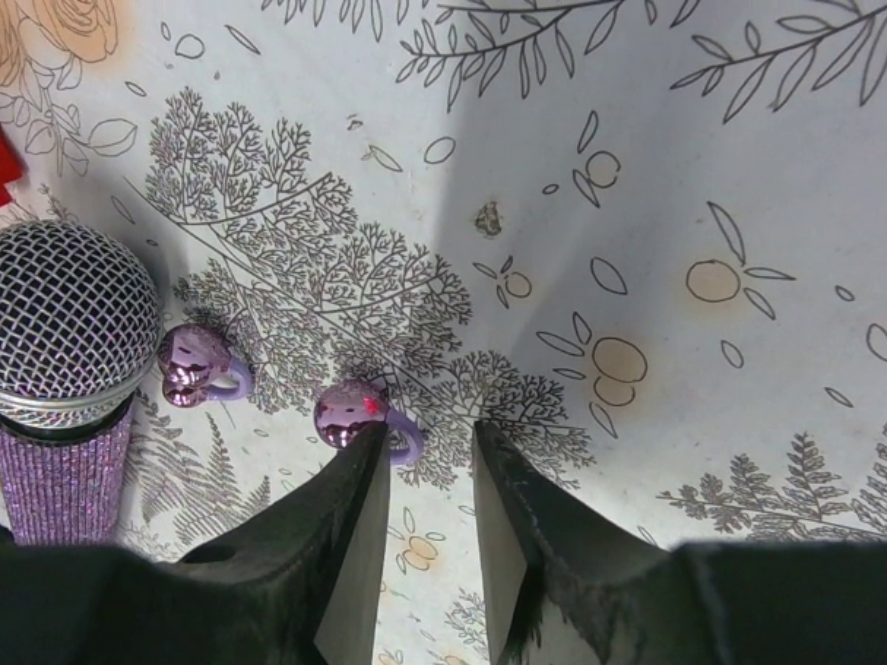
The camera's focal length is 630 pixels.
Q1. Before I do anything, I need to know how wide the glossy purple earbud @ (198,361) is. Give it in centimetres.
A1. around 1.9cm

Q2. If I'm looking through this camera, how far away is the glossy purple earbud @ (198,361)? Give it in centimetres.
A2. around 17.1cm

